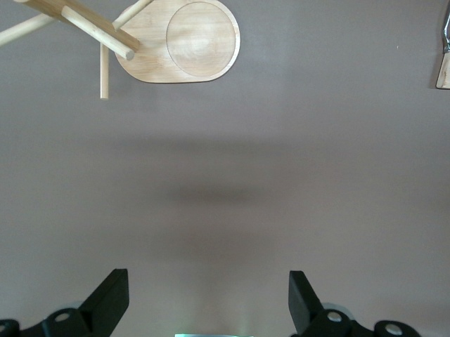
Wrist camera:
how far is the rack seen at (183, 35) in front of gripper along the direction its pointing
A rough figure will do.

Measured along the approach axis, the fingertips are short of the rack seen at (183, 35) by 13 inches.

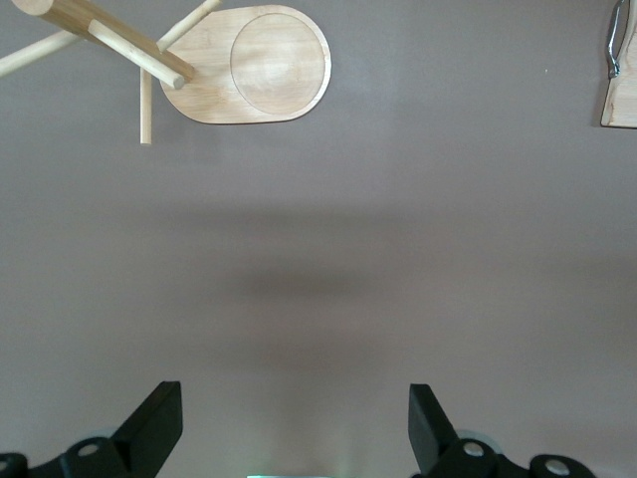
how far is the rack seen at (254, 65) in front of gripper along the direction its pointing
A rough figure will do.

Measured along the approach axis, the fingertips are short of the rack seen at (254, 65) by 14 inches.

